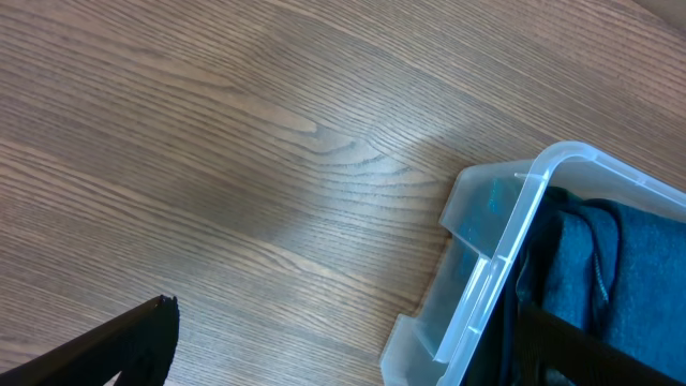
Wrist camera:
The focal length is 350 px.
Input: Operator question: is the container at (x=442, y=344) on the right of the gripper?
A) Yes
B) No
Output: A) Yes
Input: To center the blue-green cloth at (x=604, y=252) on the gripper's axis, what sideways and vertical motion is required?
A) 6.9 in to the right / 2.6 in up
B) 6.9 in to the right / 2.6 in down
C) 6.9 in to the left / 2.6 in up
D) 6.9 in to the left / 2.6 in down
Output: B) 6.9 in to the right / 2.6 in down
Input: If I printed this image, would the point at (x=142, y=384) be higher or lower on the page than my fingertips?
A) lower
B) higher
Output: A) lower
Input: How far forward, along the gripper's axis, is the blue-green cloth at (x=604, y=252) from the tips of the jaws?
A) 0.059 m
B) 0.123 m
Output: B) 0.123 m
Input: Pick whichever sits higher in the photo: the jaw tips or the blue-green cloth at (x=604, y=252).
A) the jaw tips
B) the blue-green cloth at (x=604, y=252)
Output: B) the blue-green cloth at (x=604, y=252)
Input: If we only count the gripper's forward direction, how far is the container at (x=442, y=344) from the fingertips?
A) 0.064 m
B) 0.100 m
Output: B) 0.100 m
